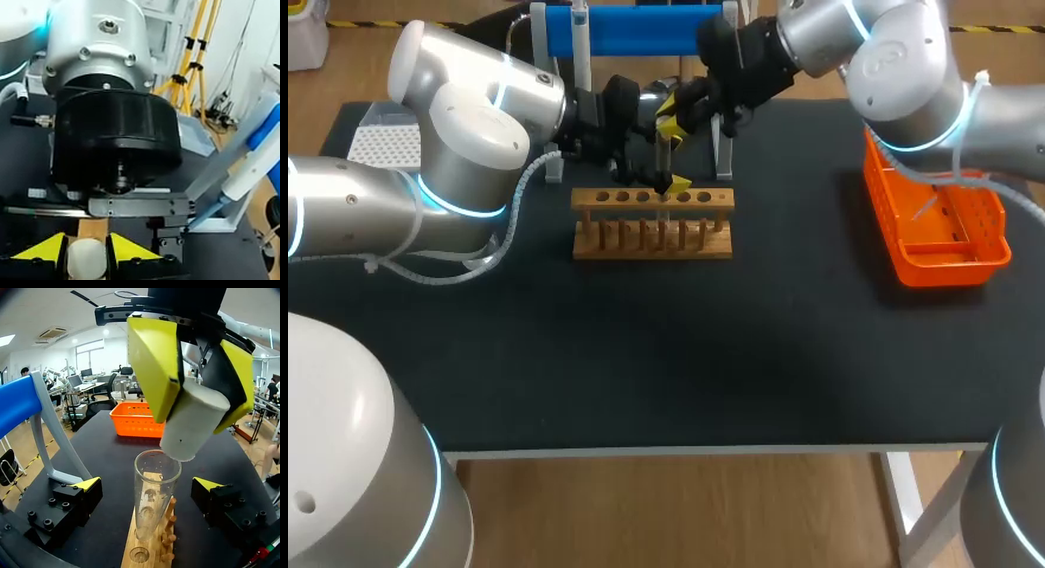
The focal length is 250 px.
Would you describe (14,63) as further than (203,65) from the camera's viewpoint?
No

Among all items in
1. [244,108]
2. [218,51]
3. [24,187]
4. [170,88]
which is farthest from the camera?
[244,108]

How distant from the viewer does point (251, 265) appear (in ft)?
1.259

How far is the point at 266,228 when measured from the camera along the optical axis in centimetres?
154.0

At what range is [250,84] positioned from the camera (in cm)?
257.9

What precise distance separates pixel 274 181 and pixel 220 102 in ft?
8.209

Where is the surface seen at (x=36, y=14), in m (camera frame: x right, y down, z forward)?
(-0.091, -0.120, 0.195)

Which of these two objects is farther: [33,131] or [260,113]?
[33,131]

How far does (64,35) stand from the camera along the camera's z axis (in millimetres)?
174

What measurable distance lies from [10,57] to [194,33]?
156.2 centimetres

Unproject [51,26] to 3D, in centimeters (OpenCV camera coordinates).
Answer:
(-7.5, -10.4, 19.3)

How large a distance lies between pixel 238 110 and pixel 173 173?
100.42 inches

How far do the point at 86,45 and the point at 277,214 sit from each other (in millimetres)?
1278

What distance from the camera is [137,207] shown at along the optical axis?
15.8 cm

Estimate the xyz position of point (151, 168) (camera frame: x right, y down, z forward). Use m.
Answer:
(0.006, 0.013, 0.120)

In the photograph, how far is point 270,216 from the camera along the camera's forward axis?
1124 millimetres

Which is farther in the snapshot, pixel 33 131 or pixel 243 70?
pixel 243 70

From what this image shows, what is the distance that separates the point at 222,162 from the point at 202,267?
0.599 feet

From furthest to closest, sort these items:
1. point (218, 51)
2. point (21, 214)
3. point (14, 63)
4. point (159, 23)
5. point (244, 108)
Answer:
point (244, 108) > point (218, 51) > point (159, 23) > point (14, 63) > point (21, 214)

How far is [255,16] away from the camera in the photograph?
210.8 cm

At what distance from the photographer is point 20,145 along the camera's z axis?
0.470 m

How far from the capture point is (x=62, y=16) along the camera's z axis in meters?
0.185

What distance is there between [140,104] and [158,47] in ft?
7.405
